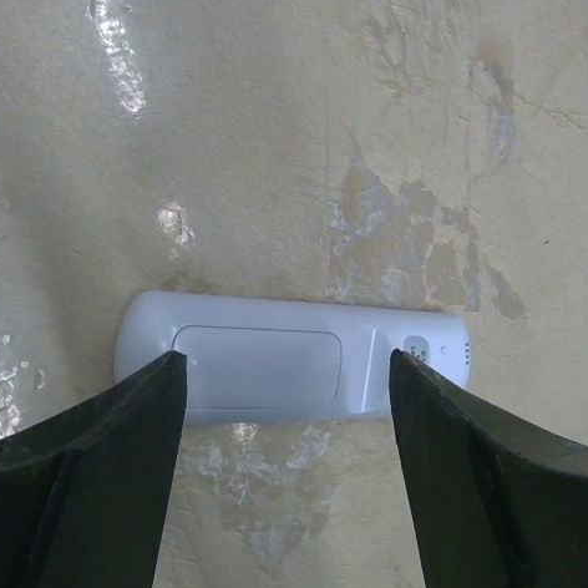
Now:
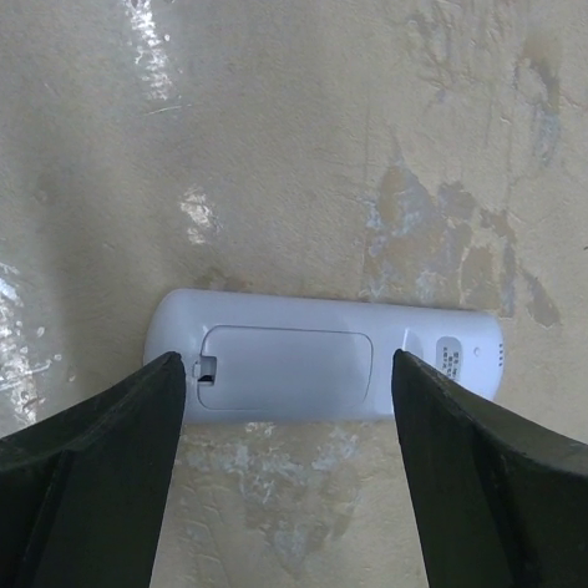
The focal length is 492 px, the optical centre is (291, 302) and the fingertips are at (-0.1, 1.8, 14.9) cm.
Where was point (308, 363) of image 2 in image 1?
[278, 363]
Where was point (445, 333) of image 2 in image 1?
[412, 332]
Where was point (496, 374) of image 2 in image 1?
[463, 371]
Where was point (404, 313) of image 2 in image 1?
[371, 313]
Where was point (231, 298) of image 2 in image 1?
[200, 299]
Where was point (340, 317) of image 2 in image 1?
[309, 317]
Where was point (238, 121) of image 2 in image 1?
[199, 126]
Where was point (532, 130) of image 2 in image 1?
[488, 129]
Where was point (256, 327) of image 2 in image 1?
[225, 327]
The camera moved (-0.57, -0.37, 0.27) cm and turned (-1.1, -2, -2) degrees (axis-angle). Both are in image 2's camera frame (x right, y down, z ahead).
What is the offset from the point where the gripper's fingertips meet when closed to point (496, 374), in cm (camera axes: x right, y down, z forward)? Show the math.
Same point in image 1: (463, 371)
Lens distortion: small
Corrected for the turn = (463, 371) rotated by (1.1, 2, 2) degrees = (480, 369)
Parallax in x = 480 - 496 = -16 px
Pixels from centre = 480 - 291 = 189 px
Depth = (focal length * move right - pixels from centre * move ahead) / parallax = (492 * (-0.57) - 189 * 0.27) / (-16) = (-280.44 - 51.03) / (-16) = -331.47 / (-16) = 20.7 cm
Right of the camera = (x - centre x) * depth / focal length = (496 - 291) * 20.7 / 492 = 8.6 cm
Down from the camera = (y - centre y) * depth / focal length = (374 - 302) * 20.7 / 492 = 3.0 cm
From the fingertips = (right, down, depth) - fingertips = (8.6, 3.0, 20.7) - (-0.1, 1.8, 14.9) = (8.7, 1.2, 5.8) cm
If I closed now, would that point be between the fingertips? no
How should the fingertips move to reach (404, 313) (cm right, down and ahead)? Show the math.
Same point in image 1: (371, 313)
Lens distortion: small
Corrected for the turn = (371, 313) rotated by (1.1, 2, 2) degrees = (388, 307)
Parallax in x = 388 - 404 = -16 px
Pixels from centre = 388 - 291 = 97 px
Depth = (focal length * move right - pixels from centre * move ahead) / parallax = (492 * (-0.57) - 97 * 0.27) / (-16) = (-280.44 - 26.19) / (-16) = -306.63 / (-16) = 19.2 cm
Right of the camera = (x - centre x) * depth / focal length = (404 - 291) * 19.2 / 492 = 4.4 cm
Down from the camera = (y - centre y) * depth / focal length = (313 - 302) * 19.2 / 492 = 0.4 cm
From the fingertips = (right, down, depth) - fingertips = (4.4, 0.4, 19.2) - (-0.1, 1.8, 14.9) = (4.5, -1.4, 4.3) cm
If I closed now, would that point be between the fingertips? no
